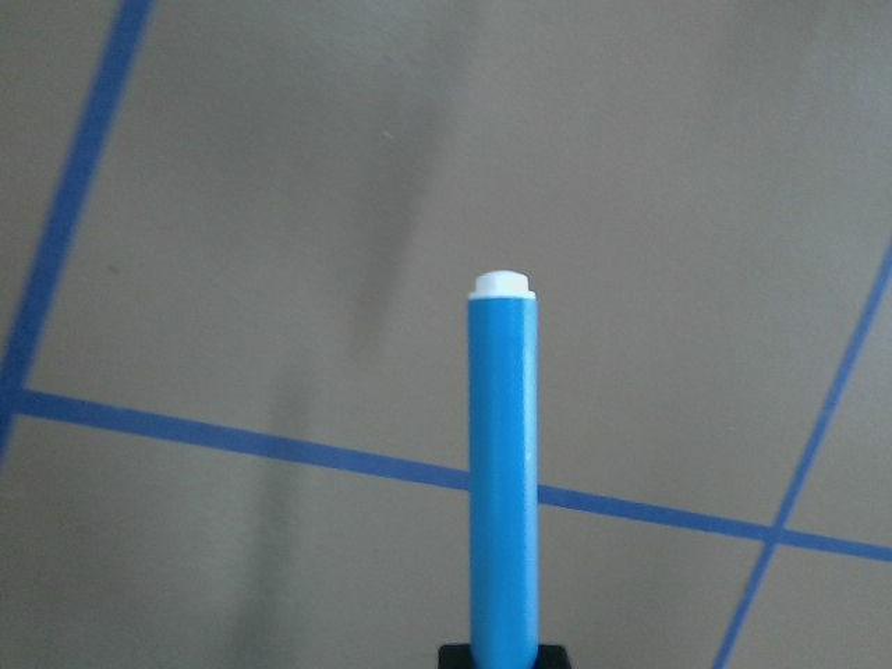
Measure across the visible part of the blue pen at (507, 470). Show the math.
Real size ≈ 1.3 cm
Opposite edges: (469, 470), (535, 470)
Size in the image = 535 − 469 = 66 px
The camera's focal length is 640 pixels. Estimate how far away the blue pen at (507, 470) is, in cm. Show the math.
Depth = focal length × real size ÷ size in the image = 640 × 1.3 ÷ 66 = 12.6 cm
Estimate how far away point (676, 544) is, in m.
0.35
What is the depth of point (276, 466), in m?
0.27
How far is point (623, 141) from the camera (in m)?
0.29
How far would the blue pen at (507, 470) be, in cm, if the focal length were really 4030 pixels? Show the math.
Depth = focal length × real size ÷ size in the image = 4030 × 1.3 ÷ 66 = 79.4 cm
